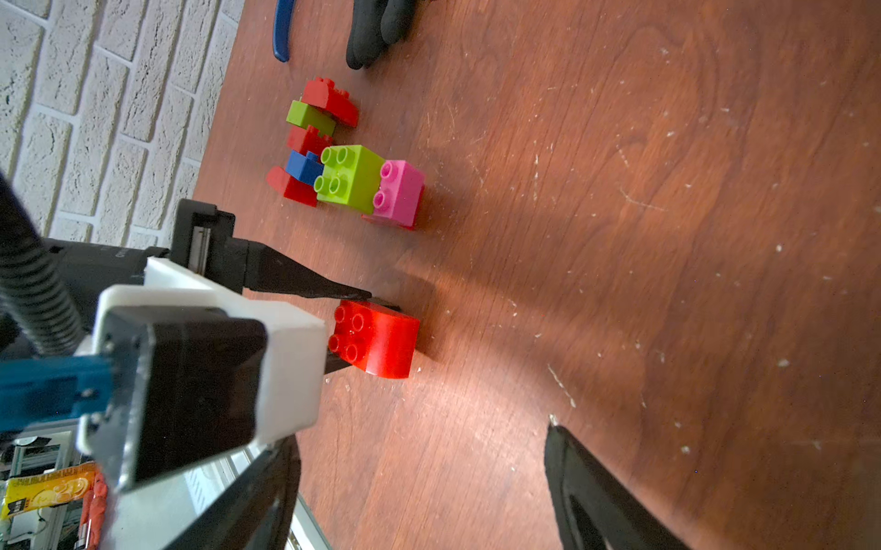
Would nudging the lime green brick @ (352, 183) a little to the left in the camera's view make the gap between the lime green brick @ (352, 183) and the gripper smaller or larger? larger
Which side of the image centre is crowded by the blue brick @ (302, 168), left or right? left
